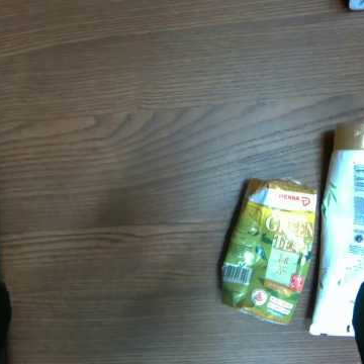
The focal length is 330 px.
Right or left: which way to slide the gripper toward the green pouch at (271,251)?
right
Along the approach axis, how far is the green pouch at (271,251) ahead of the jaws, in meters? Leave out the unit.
0.179
